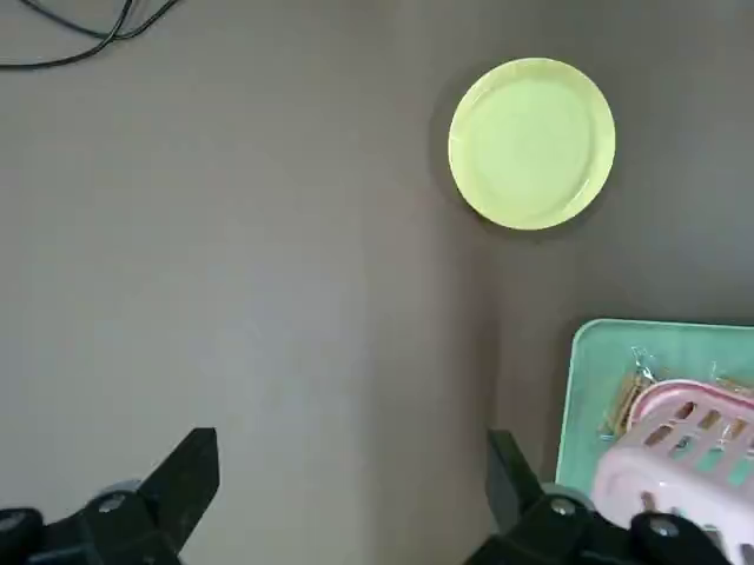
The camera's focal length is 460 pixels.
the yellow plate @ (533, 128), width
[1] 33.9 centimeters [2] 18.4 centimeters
[2] 18.4 centimeters
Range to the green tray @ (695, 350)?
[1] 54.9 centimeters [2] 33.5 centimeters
[1] 54.9 centimeters
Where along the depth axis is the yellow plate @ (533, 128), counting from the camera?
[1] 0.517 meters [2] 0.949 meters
[1] 0.517 meters
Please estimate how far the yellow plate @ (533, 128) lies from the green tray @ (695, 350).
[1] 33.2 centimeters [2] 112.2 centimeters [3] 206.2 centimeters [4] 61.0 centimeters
[1] 33.2 centimeters
